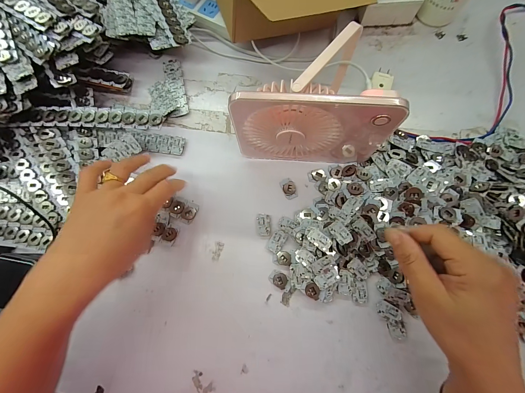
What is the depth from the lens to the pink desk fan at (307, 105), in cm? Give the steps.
Edge pixels: (228, 112), (362, 31)
Actual size across the line of sight ≈ 19.2 cm
Size in pixels = sqrt((362 - 228)^2 + (112 - 31)^2) = 157 px
Focal length ≈ 230 px
Distance from the camera = focal length * actual size / size in pixels = 230 * 19.2 / 157 = 28.1 cm
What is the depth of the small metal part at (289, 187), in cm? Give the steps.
Edge pixels: (285, 179), (292, 198)
Actual size across the line of sight ≈ 3.0 cm
Size in pixels = sqrt((292 - 285)^2 + (198 - 179)^2) = 20 px
Distance from the camera = focal length * actual size / size in pixels = 230 * 3.0 / 20 = 34.5 cm
